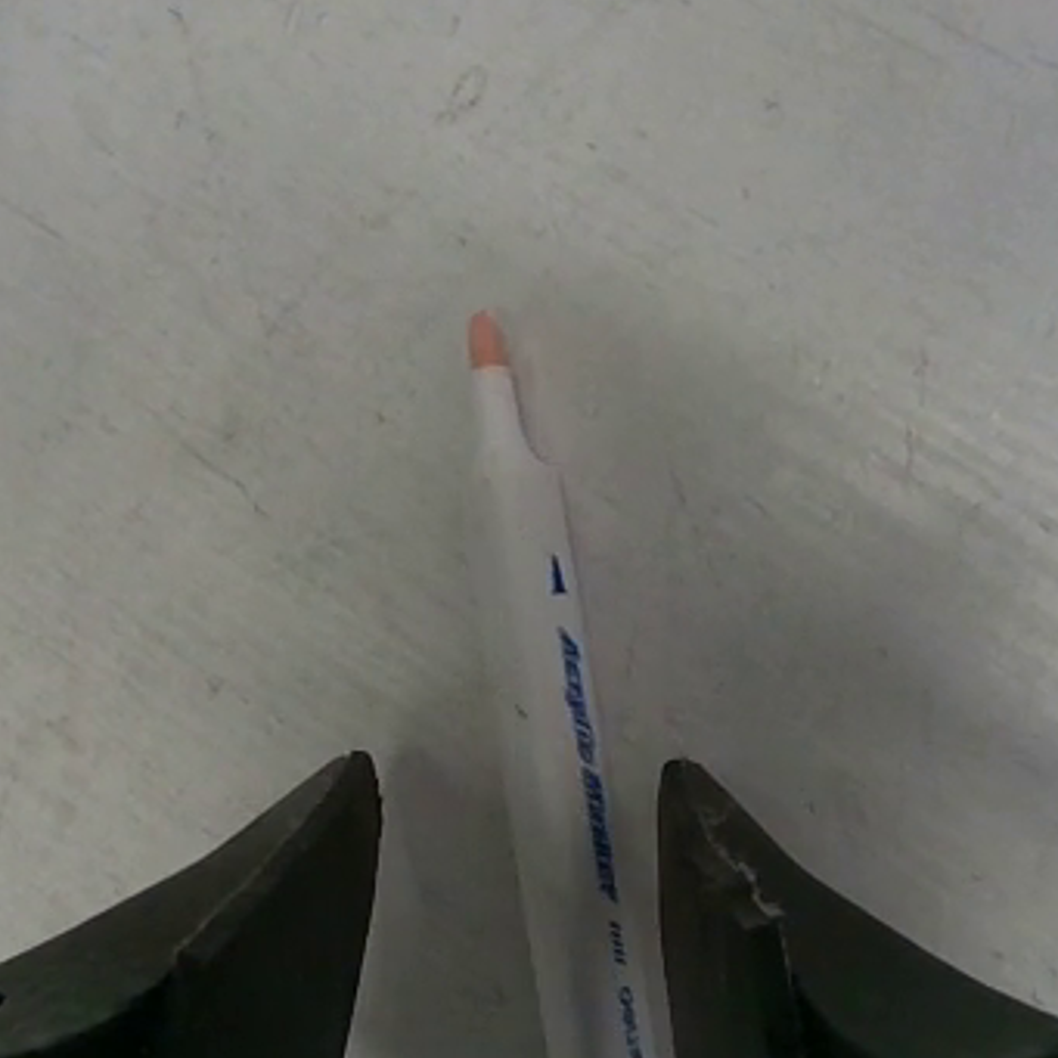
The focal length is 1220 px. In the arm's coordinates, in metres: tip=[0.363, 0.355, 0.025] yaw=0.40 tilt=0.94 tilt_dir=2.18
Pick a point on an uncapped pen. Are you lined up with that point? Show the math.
Uncapped pen: at (572, 780)
Where the gripper would land if it went straight down: (525, 789)
Gap right in the image ≈ 0.006 m
Gap up in the image ≈ 0.002 m
Image right, in the arm's axes = (cos(yaw), sin(yaw)) = (cos(0.40), sin(0.40)) = (0.921, 0.389)
Image up, in the arm's axes = (-sin(yaw), cos(yaw)) = (-0.389, 0.921)
Move = gap right × image right + gap up × image up = 0.006 × (0.921, 0.389) + 0.002 × (-0.389, 0.921) = (0.005, 0.004) m
Target = tip + move = (0.363, 0.355) + (0.005, 0.004) = (0.368, 0.359) m
Distance to move = √(0.005² + 0.004²) = 0.006 m
Lined up (within 0.02 m)? 0.006 < 0.02, so yes
